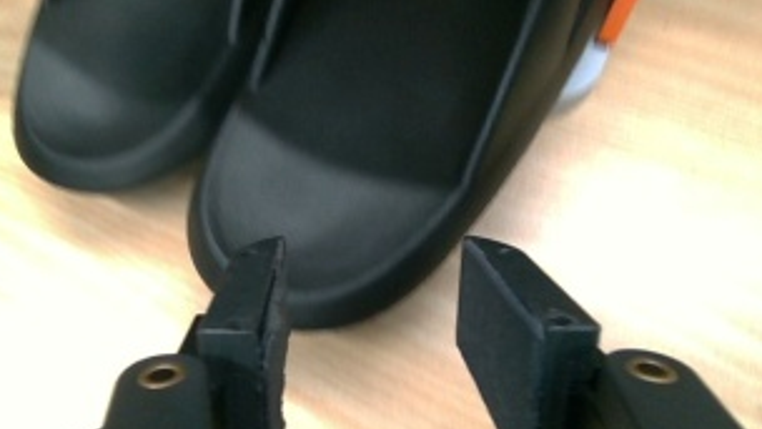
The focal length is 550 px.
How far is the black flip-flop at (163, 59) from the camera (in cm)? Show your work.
True size ~ 8.1 cm
Edges: (34, 30), (241, 78)
Size in the image = sqrt((241 - 34)**2 + (78 - 30)**2) = 212 px
Distance from the camera = focal length * true size / size in the image = 550 * 8.1 / 212 = 21.0 cm
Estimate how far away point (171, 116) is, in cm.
19.4
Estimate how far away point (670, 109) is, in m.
0.210
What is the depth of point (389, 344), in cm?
19.0
